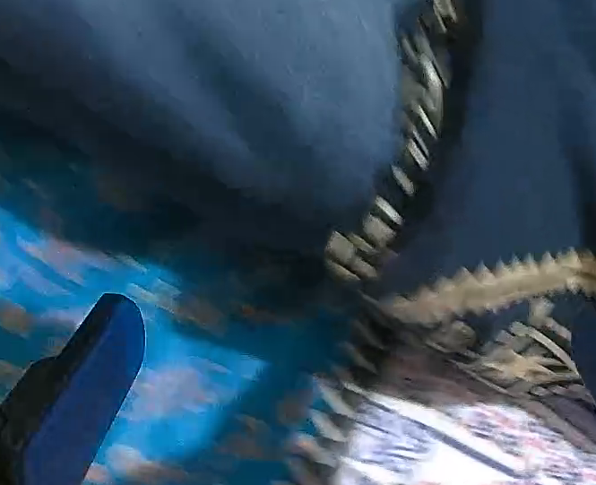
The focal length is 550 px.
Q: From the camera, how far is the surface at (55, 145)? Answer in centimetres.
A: 19.3 centimetres.
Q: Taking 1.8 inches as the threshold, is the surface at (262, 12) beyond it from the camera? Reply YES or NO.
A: YES.
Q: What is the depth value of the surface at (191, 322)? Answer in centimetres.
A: 20.5 centimetres.
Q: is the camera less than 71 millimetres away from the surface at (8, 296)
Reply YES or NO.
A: NO.
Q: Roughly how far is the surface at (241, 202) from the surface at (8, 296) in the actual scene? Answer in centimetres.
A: 9.9 centimetres.
